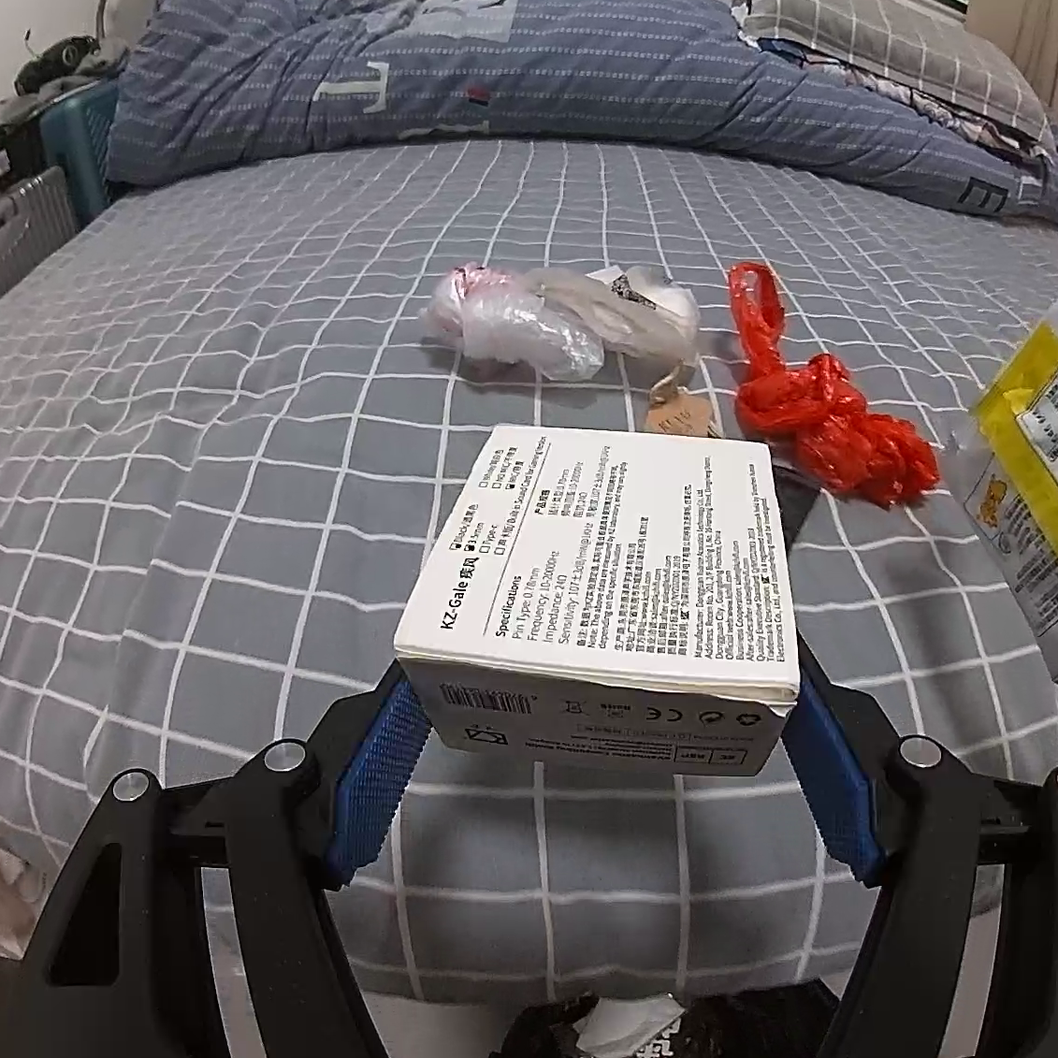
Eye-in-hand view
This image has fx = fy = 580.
**Which is closer to the camera if you compare the rolled blue duvet located at [513, 67] and the white printed box located at [606, 572]?**
the white printed box

**will need to grip the white printed box located at [606, 572], how wide is it**
0.068 m

**What's the distance to the red plastic bag located at [821, 413] from the camera position?**
0.275 m

